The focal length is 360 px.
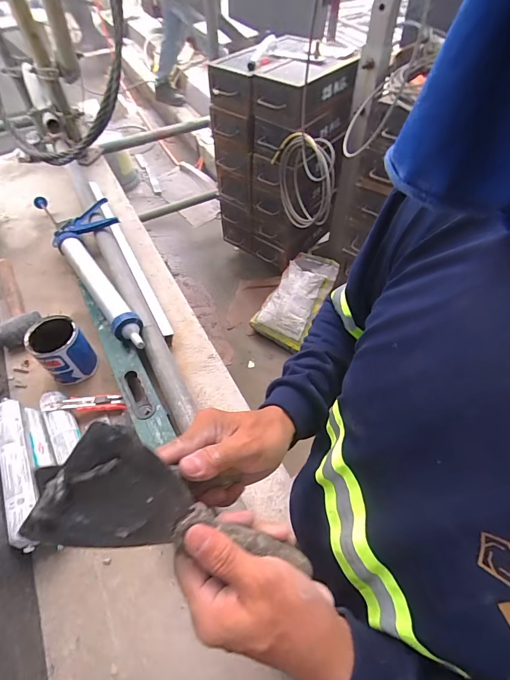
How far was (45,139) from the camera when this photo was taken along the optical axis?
4.366ft

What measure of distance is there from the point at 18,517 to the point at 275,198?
1429mm

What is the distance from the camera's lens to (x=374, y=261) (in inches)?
13.59

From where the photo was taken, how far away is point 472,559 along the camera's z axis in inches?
8.00

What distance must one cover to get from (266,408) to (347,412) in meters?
0.084

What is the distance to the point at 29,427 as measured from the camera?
0.692m

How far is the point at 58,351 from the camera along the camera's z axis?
0.711 meters

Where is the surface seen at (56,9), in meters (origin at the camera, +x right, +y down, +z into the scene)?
(-0.489, -0.814, 0.893)

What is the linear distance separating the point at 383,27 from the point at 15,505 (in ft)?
5.495

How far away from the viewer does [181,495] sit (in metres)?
0.248

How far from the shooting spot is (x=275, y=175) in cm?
151.7

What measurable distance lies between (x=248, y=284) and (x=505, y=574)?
1900mm

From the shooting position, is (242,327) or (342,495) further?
(242,327)

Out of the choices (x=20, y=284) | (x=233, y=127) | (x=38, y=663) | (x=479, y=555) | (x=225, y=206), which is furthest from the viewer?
(x=225, y=206)

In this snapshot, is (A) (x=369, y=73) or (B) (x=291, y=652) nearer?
(B) (x=291, y=652)

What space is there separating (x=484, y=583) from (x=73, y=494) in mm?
241

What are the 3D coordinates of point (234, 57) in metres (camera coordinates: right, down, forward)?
(-0.079, -1.112, 1.429)

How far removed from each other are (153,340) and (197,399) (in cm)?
16.2

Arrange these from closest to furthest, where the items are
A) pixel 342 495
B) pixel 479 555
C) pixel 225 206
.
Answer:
pixel 479 555, pixel 342 495, pixel 225 206

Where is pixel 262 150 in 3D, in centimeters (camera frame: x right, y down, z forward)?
(3.2, -76.1, 145.3)

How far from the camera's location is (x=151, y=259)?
3.403ft

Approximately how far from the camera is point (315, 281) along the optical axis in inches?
66.12

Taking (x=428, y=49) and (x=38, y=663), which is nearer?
(x=38, y=663)
